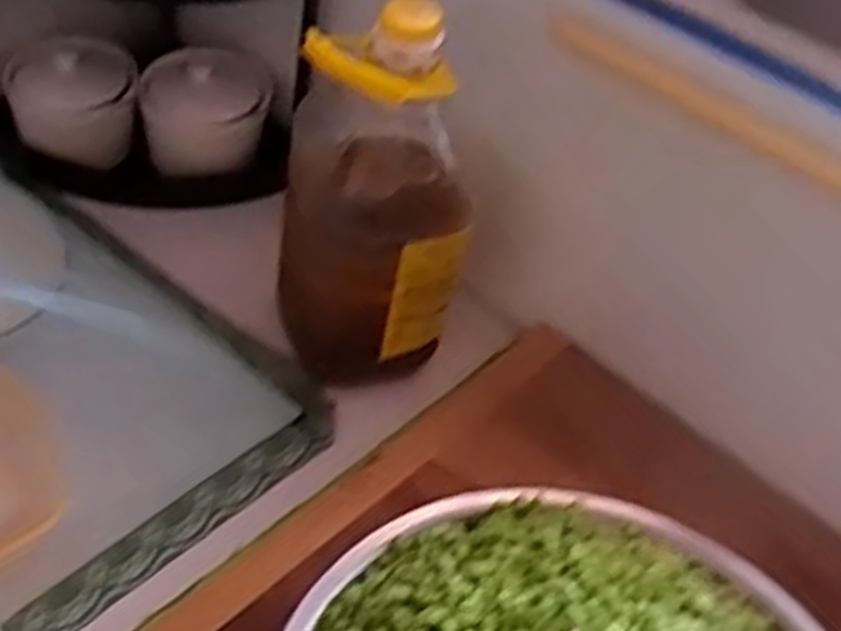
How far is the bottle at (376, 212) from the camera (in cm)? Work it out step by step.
Opposite edges: (397, 0), (362, 384)
Physical span ≈ 30.1 cm
Apparent span = √((397 − 362)² + (384 − 0)²) = 386 px
Focal length ≈ 1030 px
Depth = focal length × physical span / apparent span = 1030 × 30.1 / 386 = 80.3 cm
